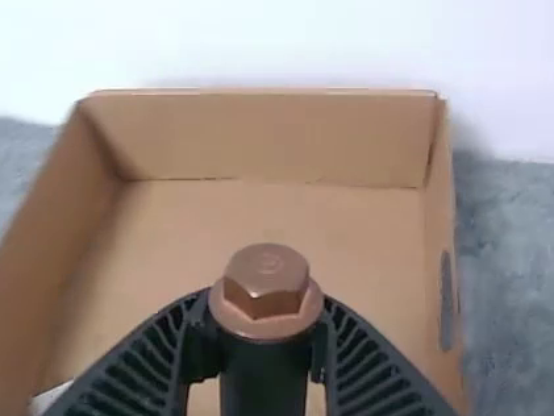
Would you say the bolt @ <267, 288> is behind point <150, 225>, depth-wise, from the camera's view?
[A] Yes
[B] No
B
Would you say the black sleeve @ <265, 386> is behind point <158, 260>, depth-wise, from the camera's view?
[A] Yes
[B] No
B
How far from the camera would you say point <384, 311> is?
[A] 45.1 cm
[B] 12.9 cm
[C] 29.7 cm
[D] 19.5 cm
C
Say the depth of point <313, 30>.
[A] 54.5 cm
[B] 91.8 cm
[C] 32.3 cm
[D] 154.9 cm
C
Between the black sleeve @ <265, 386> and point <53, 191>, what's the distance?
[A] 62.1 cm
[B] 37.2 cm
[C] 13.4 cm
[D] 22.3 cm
D
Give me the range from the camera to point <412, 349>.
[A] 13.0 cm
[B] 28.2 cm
B
